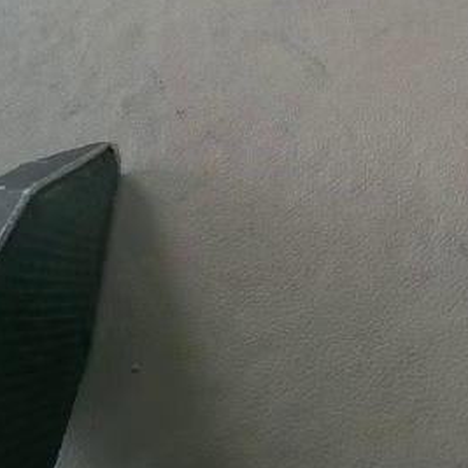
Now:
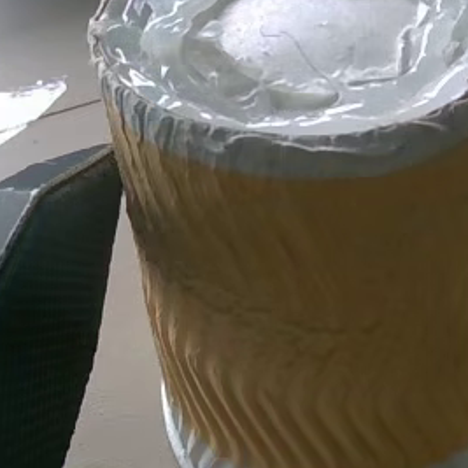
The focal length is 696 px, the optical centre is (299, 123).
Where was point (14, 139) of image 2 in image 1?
out of view
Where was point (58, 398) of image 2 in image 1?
on the gripper
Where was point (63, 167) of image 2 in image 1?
on the gripper
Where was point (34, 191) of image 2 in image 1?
on the gripper
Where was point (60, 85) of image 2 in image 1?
out of view
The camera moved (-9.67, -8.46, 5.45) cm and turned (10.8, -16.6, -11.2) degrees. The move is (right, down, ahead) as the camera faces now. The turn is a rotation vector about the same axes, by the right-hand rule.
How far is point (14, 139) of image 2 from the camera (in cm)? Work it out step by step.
Same point in image 1: out of view, so can't triangulate
Estimated depth ≈ 21.4 cm
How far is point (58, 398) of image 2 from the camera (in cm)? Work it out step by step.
Same point in image 1: it moves with the camera, so can't triangulate
Estimated depth ≈ 7.3 cm
